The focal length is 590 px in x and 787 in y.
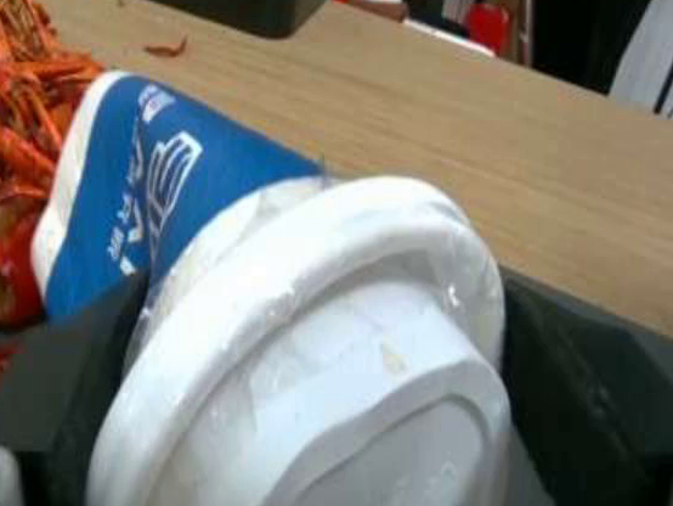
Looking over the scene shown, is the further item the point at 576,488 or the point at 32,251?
the point at 32,251

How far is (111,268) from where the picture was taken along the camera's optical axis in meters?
0.146

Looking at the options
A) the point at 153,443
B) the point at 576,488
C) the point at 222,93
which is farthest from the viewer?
the point at 222,93

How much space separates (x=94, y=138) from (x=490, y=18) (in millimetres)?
2284

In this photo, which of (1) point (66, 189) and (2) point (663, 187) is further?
(2) point (663, 187)

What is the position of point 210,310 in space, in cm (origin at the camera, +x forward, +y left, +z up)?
(8.5, 1.8, -0.6)

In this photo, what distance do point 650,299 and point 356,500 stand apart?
22.1 cm

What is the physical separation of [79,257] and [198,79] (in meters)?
0.193

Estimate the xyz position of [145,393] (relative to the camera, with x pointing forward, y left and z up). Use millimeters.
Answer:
(82, 27, -15)

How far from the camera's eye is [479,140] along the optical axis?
352 mm

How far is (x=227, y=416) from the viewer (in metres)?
0.085

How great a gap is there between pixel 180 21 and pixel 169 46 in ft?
0.117

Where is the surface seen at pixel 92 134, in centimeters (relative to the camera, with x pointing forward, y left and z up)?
(15.5, 6.6, 2.4)

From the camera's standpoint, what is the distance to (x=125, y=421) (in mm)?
82

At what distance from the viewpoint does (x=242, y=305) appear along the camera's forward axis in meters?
0.085

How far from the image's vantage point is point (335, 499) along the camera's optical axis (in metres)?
0.094

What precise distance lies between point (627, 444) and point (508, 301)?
0.116ft

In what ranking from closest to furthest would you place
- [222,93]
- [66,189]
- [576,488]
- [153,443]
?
1. [153,443]
2. [576,488]
3. [66,189]
4. [222,93]

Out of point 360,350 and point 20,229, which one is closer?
point 360,350

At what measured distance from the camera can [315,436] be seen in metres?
0.086

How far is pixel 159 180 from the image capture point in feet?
0.440

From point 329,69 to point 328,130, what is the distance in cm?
6.9

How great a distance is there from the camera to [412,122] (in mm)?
349
